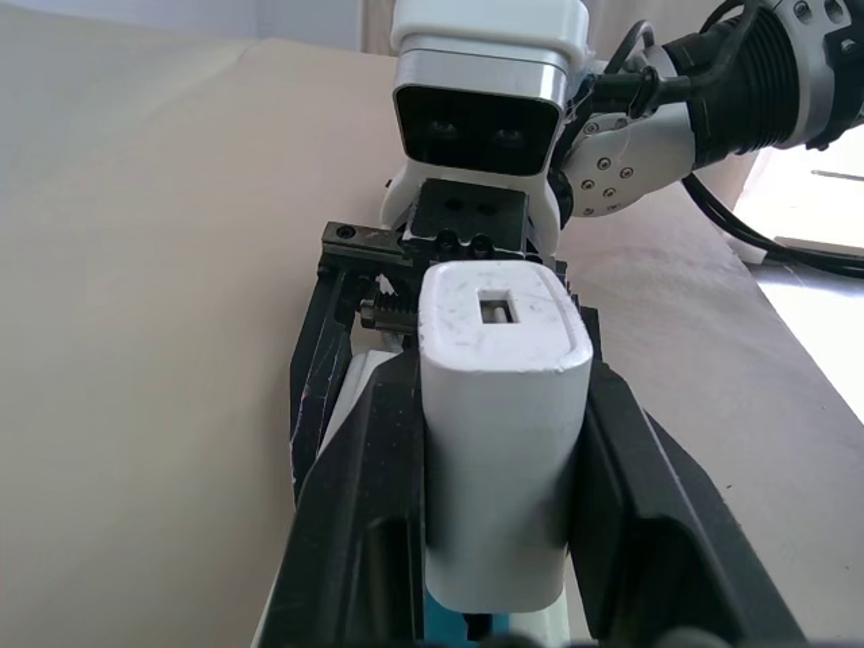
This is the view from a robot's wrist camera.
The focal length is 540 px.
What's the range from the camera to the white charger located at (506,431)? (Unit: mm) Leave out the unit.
67
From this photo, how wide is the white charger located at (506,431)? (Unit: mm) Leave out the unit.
20
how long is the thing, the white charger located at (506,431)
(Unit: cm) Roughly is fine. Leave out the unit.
5
